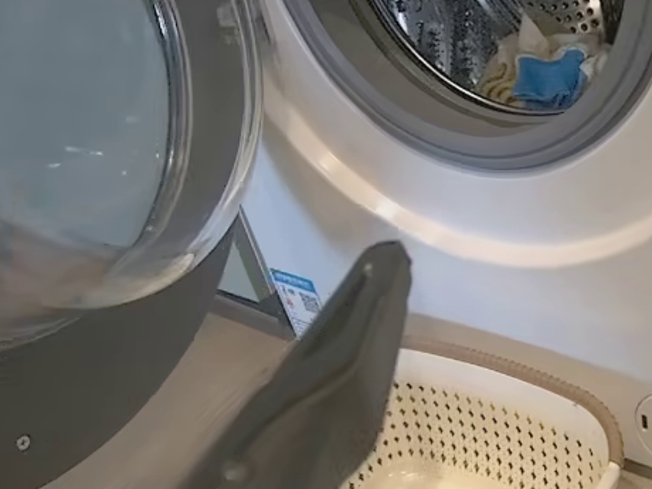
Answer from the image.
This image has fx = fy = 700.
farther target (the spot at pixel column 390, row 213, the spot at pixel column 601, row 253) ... the spot at pixel column 390, row 213
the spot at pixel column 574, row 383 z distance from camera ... 23 inches
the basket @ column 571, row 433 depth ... 21 inches
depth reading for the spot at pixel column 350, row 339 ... 3 inches
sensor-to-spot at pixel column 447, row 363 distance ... 24 inches
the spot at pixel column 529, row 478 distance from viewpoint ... 24 inches
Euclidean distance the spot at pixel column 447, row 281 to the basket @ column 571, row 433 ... 6 inches
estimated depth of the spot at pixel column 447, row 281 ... 24 inches
